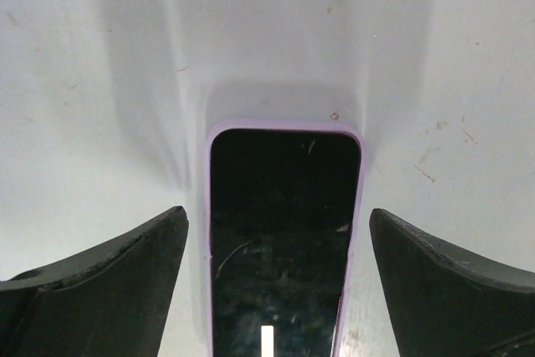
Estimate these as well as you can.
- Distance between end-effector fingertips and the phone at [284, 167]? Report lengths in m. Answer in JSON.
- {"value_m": 0.023}
